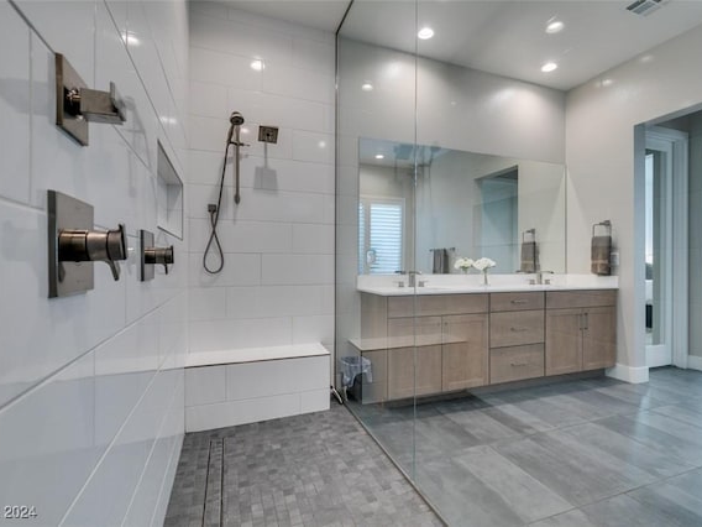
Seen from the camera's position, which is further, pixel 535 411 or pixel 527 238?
pixel 527 238

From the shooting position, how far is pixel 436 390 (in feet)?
7.12

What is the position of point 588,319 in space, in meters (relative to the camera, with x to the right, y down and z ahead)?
(1.59, 0.37, 2.16)

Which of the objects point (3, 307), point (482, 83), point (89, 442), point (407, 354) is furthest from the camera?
point (482, 83)

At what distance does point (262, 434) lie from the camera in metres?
2.10

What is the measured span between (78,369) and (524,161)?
10.3 feet

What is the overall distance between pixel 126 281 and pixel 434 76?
2.42 meters

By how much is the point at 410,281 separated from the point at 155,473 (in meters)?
1.66

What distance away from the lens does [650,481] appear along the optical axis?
4.74 feet

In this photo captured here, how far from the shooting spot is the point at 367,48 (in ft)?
7.78

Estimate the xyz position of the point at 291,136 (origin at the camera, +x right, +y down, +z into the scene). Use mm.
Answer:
(-459, -987, 2616)

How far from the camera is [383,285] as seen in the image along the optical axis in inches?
93.1

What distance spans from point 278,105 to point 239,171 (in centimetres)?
62

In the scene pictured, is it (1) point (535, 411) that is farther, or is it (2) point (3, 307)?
(1) point (535, 411)

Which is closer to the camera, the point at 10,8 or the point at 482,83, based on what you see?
the point at 10,8

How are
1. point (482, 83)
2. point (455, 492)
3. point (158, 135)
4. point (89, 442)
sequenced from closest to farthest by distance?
point (89, 442) < point (158, 135) < point (455, 492) < point (482, 83)

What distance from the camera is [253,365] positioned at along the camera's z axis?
7.41ft

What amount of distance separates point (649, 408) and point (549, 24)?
234cm

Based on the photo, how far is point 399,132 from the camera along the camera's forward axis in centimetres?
232

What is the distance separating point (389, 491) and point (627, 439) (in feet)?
4.09

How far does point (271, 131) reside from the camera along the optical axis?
8.04 feet

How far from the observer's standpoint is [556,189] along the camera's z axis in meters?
2.60

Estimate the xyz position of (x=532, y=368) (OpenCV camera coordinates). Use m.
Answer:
(1.33, 0.76, 2.39)
